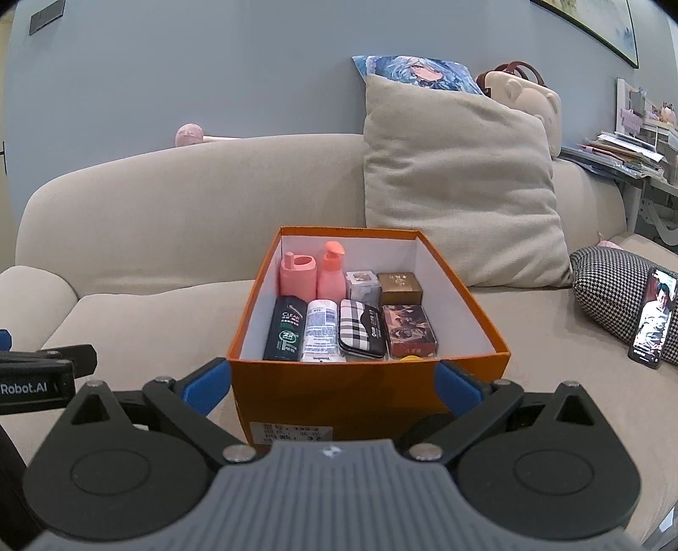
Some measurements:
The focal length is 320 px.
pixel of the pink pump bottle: <331, 273>
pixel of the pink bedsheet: Can't see any pink bedsheet
